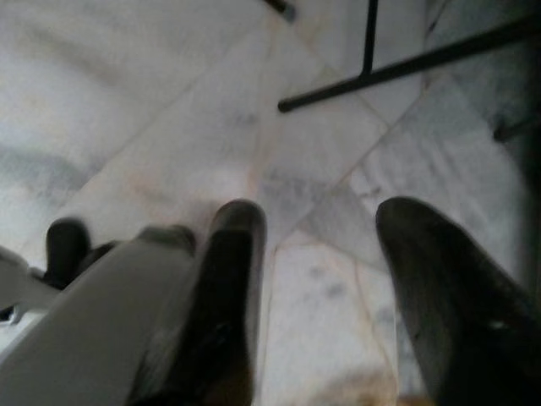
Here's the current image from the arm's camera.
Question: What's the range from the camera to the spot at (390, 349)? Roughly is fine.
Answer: Approx. 66 centimeters

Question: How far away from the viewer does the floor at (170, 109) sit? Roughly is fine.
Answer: Approx. 62 centimeters

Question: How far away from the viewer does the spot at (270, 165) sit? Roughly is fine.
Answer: Approx. 64 centimeters

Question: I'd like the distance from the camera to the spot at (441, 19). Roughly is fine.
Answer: Approx. 68 centimeters

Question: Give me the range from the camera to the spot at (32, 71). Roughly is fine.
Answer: Approx. 58 centimeters

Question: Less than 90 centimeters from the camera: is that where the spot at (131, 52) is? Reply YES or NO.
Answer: YES

